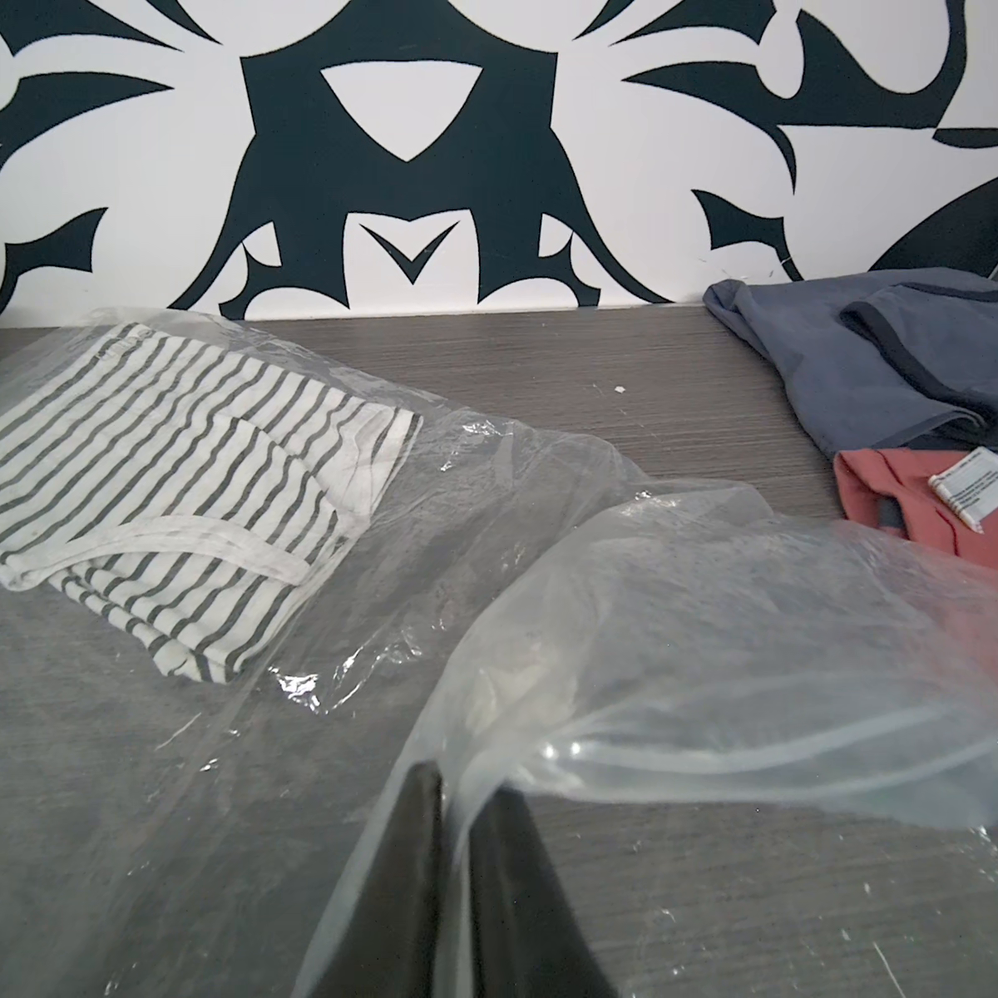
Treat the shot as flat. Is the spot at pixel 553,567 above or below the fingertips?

Above.

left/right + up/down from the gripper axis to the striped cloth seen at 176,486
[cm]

17.1 cm left, then 7.4 cm down.

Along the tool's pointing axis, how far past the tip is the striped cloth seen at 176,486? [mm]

255 mm.

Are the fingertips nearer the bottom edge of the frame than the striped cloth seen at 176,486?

Yes.

